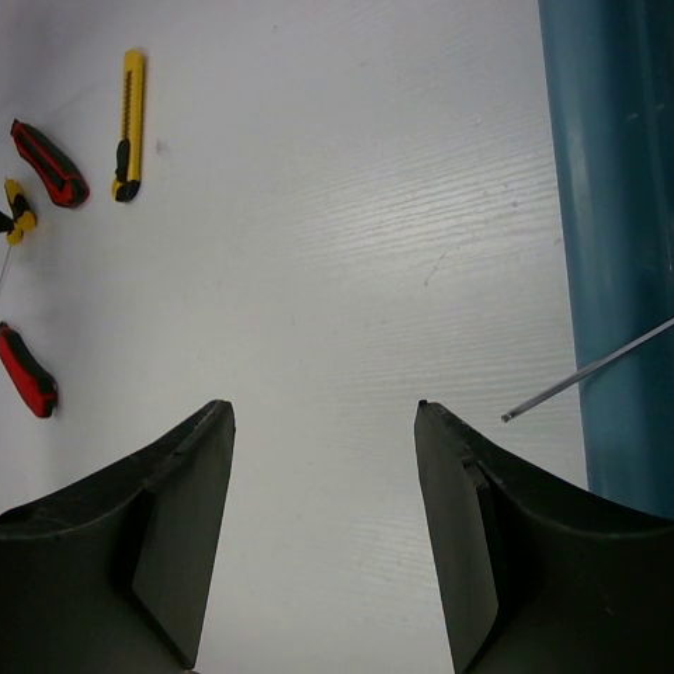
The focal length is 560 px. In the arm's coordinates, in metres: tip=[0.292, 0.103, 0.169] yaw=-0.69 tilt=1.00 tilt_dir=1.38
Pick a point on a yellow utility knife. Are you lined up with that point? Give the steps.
Yellow utility knife: at (125, 186)
Spot straight below the gripper: (526, 368)
Offset right in the image ≈ -0.337 m
Offset up in the image ≈ 0.142 m
Image right, in the arm's axes = (cos(yaw), sin(yaw)) = (cos(-0.69), sin(-0.69)) = (0.771, -0.637)
Image up, in the arm's axes = (-sin(yaw), cos(yaw)) = (0.637, 0.771)
Move = offset right × image right + offset up × image up = -0.337 × (0.771, -0.637) + 0.142 × (0.637, 0.771) = (-0.169, 0.324) m
New position = tip + move = (0.292, 0.103) + (-0.169, 0.324) = (0.123, 0.427) m
Distance to move = √((-0.169)² + 0.324²) = 0.365 m
Lined up (within 0.02 m)? 0.365 ≥ 0.02, so no
